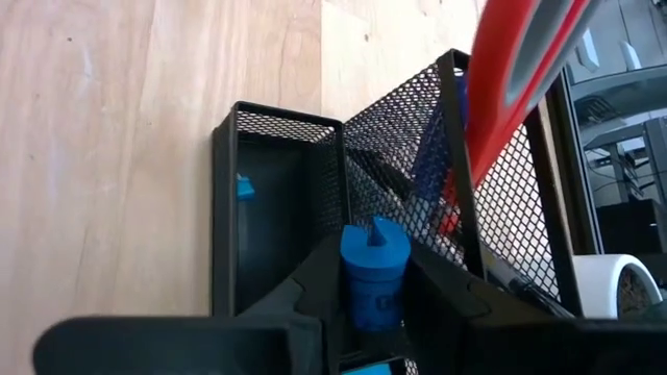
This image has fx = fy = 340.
Query: From this vantage point, how far off is the point at <197, 124> (centimetres)? Roughly is fine.
Result: Around 16cm
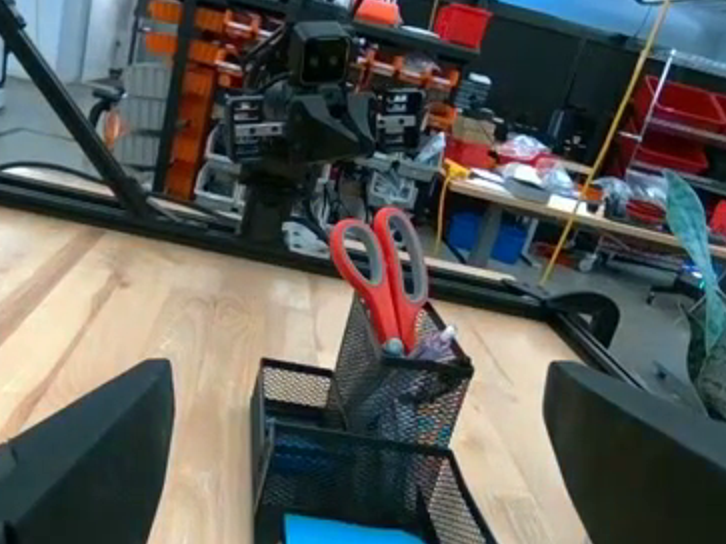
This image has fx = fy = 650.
Query: From this vantage point, how far off is the point at <489, 353> (centimetres)? Roughly is fine.
Result: Around 67cm
